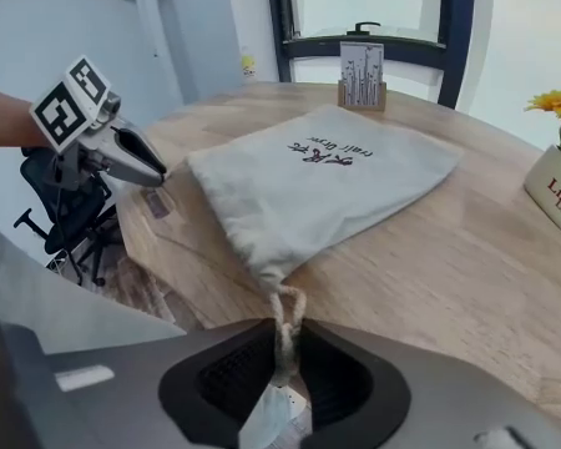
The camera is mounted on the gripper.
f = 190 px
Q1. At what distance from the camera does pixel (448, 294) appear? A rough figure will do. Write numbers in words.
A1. Ninety-six millimetres.

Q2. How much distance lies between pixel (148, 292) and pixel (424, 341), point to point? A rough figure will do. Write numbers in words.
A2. One thousand two hundred thirty-one millimetres.

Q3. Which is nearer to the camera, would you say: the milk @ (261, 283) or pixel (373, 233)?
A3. No milk in view.

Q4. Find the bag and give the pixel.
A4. (318, 187)

